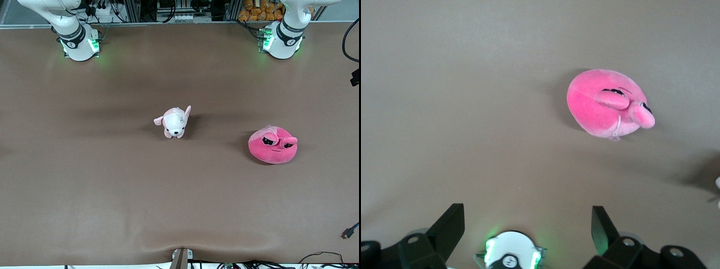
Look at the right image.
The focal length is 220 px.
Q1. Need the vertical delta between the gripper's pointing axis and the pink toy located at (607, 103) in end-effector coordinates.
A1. 10.2 centimetres up.

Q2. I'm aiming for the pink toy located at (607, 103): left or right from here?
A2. Right.

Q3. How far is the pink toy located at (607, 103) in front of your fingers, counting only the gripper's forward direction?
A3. 24.3 centimetres.

